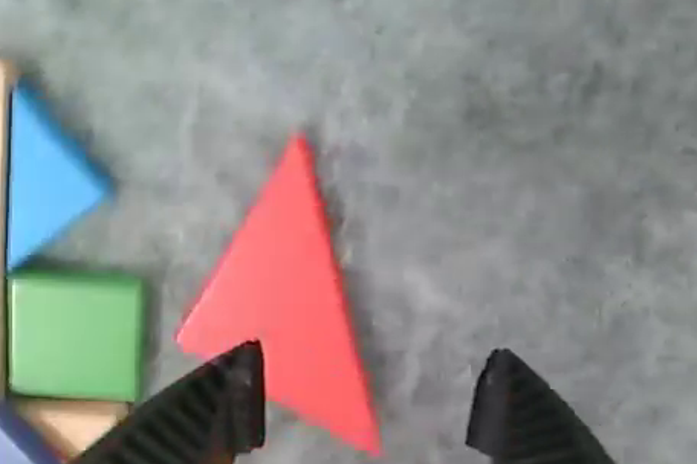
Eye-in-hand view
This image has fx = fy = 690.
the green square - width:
0.036 m
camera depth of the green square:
0.192 m
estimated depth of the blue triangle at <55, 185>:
0.181 m
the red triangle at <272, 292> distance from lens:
0.194 m
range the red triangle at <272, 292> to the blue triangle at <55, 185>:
0.064 m
